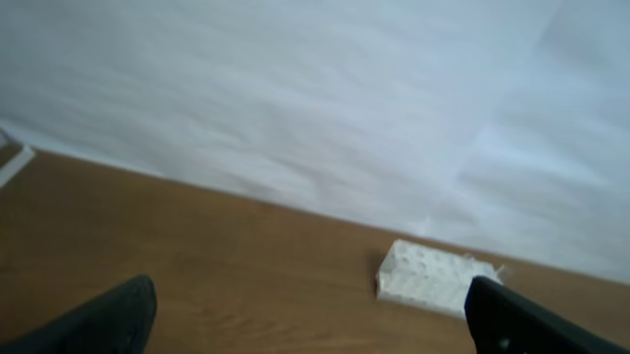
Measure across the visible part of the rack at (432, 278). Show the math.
Real span ≈ 10.4 cm
Opposite edges: (432, 309), (446, 251)
Span in the image = sqrt((446 - 432)^2 + (309 - 251)^2) = 60 px
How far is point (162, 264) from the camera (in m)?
0.50
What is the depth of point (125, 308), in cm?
8.4
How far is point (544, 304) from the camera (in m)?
0.62
